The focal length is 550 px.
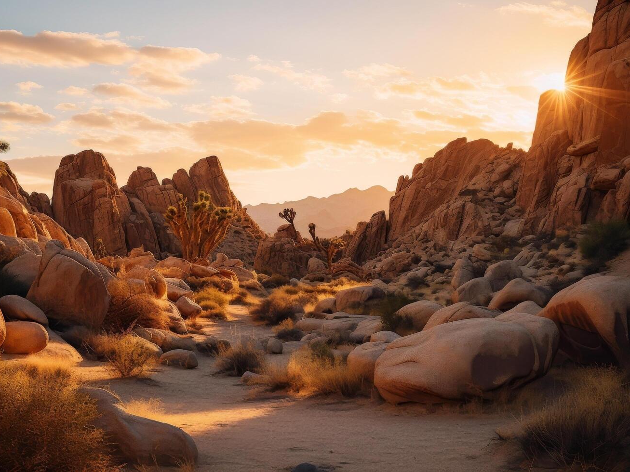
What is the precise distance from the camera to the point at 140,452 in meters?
5.35

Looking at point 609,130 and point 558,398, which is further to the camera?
point 609,130

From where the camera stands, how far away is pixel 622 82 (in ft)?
112

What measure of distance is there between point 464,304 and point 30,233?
21393 millimetres

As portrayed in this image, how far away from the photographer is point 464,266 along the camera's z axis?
2752 centimetres

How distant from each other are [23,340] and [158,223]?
57689mm

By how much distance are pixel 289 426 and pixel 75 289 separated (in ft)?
25.9

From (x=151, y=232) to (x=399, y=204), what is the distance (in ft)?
93.4

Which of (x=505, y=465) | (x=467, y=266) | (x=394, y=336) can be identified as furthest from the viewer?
(x=467, y=266)

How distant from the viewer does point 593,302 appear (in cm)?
910

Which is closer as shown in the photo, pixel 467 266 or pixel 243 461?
pixel 243 461

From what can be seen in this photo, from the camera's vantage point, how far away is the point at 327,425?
7.69 metres

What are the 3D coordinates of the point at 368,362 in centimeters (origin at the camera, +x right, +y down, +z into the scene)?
(94, 222, 982)

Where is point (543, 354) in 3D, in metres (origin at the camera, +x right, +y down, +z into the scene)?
(3.38, 1.75, 8.46)

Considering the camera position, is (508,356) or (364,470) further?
(508,356)

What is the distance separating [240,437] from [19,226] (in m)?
23.3

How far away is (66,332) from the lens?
41.2 feet

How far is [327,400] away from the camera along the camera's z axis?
9.41 m

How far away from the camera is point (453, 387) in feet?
25.7

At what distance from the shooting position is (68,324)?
12.9 m

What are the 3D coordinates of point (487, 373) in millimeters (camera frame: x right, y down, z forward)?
(2389, 1908, 7892)

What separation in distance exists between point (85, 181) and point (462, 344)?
61.4 metres

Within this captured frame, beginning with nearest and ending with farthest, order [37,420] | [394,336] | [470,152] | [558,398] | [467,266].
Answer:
[37,420] → [558,398] → [394,336] → [467,266] → [470,152]
